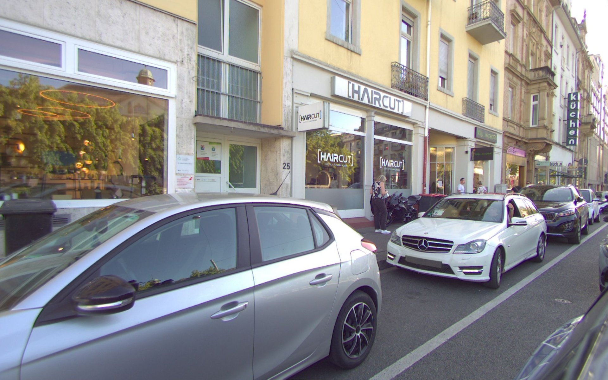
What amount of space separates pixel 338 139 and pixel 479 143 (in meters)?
7.38

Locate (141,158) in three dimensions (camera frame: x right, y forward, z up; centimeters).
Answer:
(-406, 806, 69)

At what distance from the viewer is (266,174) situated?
8.14 m

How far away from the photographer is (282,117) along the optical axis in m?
7.67

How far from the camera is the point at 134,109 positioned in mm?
8607

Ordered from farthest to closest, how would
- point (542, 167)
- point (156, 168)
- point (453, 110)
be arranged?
point (542, 167) → point (453, 110) → point (156, 168)

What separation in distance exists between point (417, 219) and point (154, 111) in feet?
20.1

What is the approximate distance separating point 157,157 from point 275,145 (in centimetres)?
274

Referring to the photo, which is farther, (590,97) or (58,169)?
(590,97)

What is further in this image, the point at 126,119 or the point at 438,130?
the point at 438,130

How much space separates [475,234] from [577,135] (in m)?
33.3

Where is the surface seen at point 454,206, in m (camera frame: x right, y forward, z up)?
(3.26, 6.62, -0.42)

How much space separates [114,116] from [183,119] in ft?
20.2

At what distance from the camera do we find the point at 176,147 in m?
6.04

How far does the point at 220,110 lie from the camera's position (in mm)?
7495

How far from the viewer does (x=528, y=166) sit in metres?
21.2

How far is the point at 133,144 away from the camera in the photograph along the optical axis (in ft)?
28.6

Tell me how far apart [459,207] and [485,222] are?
4.54ft

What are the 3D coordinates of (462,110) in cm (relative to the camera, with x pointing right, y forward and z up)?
(739, 1425, 329)

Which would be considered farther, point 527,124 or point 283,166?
point 527,124

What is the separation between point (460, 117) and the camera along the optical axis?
46.6 ft

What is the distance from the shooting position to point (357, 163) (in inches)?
410

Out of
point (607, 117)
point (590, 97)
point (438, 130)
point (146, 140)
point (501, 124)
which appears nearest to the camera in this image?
point (146, 140)
